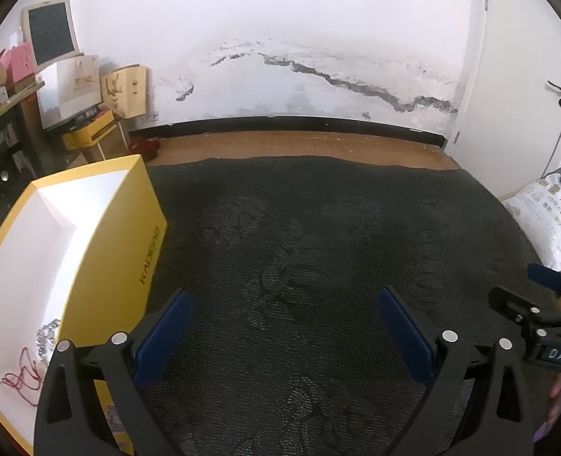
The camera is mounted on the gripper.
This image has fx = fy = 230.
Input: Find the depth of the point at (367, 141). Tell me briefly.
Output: 1424 millimeters or so.
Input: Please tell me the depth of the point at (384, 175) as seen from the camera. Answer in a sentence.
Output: The camera is 374 millimeters from the point at (384, 175).
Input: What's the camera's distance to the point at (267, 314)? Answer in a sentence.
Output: That's 209 millimeters.
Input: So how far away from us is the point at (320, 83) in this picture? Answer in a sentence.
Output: The depth is 1232 millimeters.
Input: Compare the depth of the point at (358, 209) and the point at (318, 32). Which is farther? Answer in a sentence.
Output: The point at (318, 32) is more distant.
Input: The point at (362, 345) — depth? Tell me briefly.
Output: Looks like 186 millimeters.
